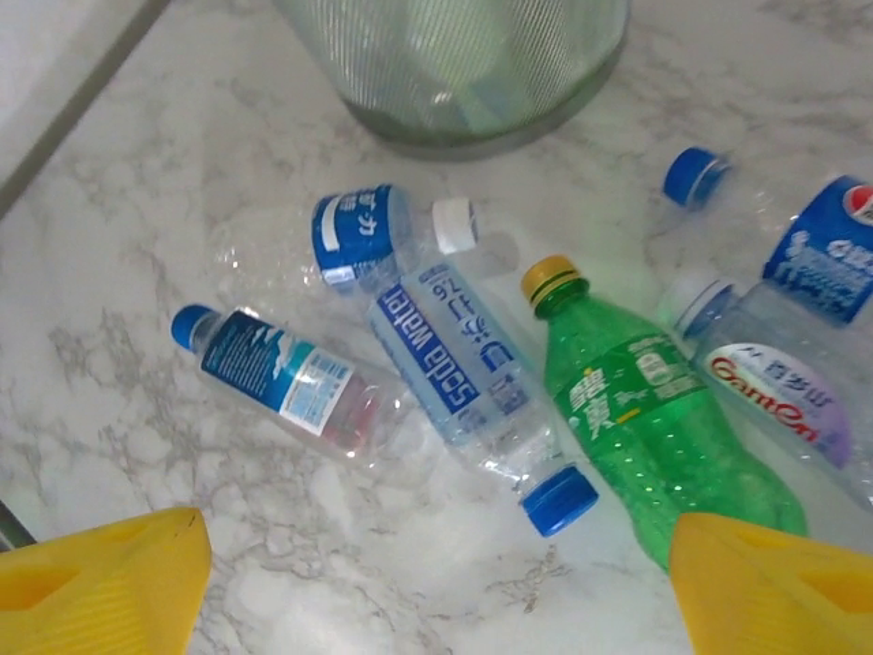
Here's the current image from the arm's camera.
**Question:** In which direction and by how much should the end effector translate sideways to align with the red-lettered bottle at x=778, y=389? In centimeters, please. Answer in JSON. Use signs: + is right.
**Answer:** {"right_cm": 13.5}

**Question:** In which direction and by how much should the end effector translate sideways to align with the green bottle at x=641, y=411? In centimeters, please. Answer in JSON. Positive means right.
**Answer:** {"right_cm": 8.1}

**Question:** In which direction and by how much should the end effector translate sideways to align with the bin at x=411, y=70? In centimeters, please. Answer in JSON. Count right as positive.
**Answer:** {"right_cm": -1.7}

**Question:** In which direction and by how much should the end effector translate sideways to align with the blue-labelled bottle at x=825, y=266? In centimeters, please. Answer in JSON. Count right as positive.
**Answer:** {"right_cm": 16.2}

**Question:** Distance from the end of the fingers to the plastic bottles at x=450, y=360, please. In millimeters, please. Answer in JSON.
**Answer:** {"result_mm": 163}

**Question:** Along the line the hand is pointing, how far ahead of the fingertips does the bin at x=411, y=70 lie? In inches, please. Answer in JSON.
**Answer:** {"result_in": 10.4}

